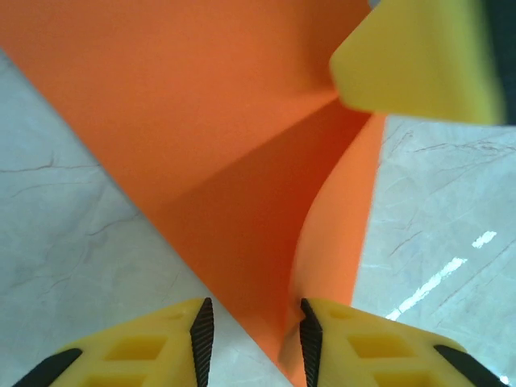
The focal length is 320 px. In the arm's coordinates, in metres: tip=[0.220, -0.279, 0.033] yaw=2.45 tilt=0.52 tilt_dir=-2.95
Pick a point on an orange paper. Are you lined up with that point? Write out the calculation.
Orange paper: pixel (203, 102)
Spot straight below the gripper: (239, 295)
Gap right in the image ≈ -0.011 m
Gap up in the image ≈ 0.064 m
Image right, in the arm's axes = (cos(yaw), sin(yaw)) = (cos(2.45), sin(2.45)) = (-0.770, 0.638)
Image up, in the arm's axes = (-sin(yaw), cos(yaw)) = (-0.638, -0.770)
Move = gap right × image right + gap up × image up = -0.011 × (-0.770, 0.638) + 0.064 × (-0.638, -0.770) = (-0.032, -0.056) m
Target = tip + move = (0.220, -0.279) + (-0.032, -0.056) = (0.188, -0.335) m
Length of the move = √((-0.032)² + (-0.056)²) = 0.064 m
Lined up (within 0.02 m)? 0.064 ≥ 0.02, so no
